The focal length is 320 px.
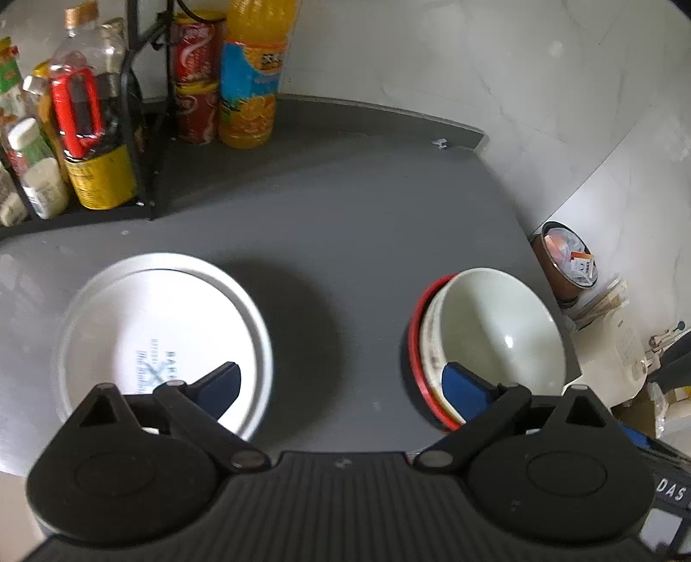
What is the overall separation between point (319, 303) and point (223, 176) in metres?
0.214

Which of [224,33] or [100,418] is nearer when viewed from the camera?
[100,418]

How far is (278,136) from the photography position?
446mm

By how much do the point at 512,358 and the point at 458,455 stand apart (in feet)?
0.954

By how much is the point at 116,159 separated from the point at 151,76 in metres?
0.199

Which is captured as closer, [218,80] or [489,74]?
[218,80]

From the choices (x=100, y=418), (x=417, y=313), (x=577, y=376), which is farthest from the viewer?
(x=577, y=376)

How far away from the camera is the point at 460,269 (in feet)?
1.354

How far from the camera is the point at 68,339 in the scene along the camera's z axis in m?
0.210

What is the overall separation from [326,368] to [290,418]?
60 millimetres

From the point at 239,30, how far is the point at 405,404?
17.49 inches

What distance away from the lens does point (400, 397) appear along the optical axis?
1.008 ft

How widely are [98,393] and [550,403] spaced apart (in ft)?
0.464

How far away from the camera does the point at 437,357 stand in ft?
0.730

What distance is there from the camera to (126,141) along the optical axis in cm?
22.4

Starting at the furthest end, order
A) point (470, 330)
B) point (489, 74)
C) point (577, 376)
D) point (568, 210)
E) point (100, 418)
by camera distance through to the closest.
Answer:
point (568, 210)
point (489, 74)
point (577, 376)
point (470, 330)
point (100, 418)

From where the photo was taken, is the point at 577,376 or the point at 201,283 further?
the point at 577,376

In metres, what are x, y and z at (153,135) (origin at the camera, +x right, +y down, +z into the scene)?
(-0.227, -0.184, 0.306)

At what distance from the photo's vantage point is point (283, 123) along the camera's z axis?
1.519 feet

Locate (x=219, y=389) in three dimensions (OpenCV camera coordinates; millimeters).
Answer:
(-47, 39, 114)

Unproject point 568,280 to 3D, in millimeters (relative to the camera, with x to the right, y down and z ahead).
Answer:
(584, -20, 678)

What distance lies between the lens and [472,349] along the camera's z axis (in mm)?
322

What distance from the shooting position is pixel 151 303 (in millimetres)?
266
